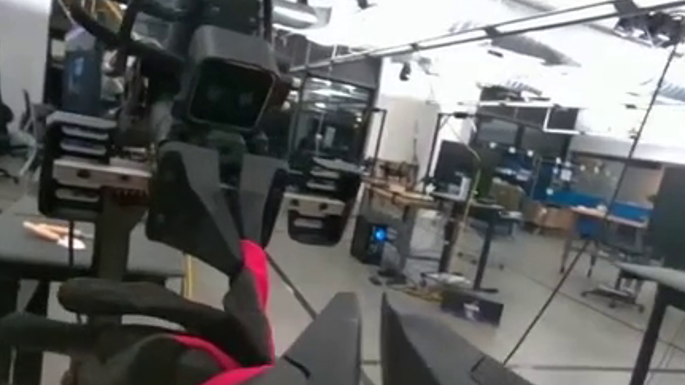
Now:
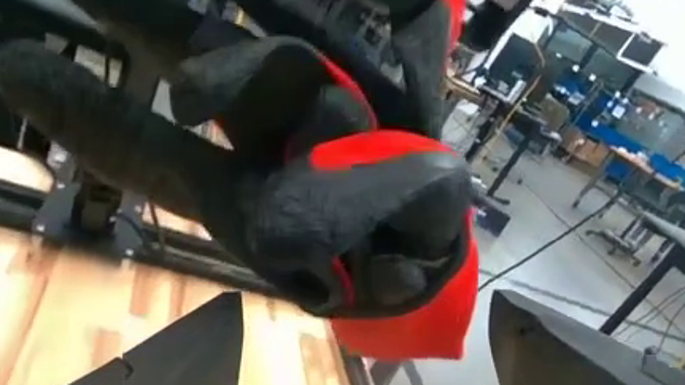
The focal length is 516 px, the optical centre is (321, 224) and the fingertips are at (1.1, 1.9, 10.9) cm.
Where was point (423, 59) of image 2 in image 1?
[240, 312]
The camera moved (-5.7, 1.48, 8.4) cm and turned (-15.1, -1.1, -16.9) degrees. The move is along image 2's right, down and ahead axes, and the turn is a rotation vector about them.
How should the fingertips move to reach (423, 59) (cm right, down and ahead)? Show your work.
In image 1: (240, 312)
Lens distortion: small
Corrected for the turn = (240, 312) rotated by (15.1, 1.1, 16.9) degrees = (248, 151)
Disparity in x = 248 - 423 = -175 px
Pixels from centre = 248 - 321 = -73 px
Depth = (focal length * move right - pixels from centre * move ahead) / disparity = (516 * (-5.7) - (-73) * 8.4) / (-175) = (-2941.2 - (-613.2)) / (-175) = -2328 / (-175) = 13.3 cm
Right of the camera = (x - centre x) * depth / focal length = (423 - 321) * 13.3 / 516 = 2.6 cm
Down from the camera = (y - centre y) * depth / focal length = (59 - 224) * 13.3 / 516 = -4.3 cm
From the fingertips = (right, down, depth) - fingertips = (2.6, -4.3, 13.3) - (1.1, 1.9, 10.9) = (1.5, -6.2, 2.4) cm
Is that point where the fingertips would close? no
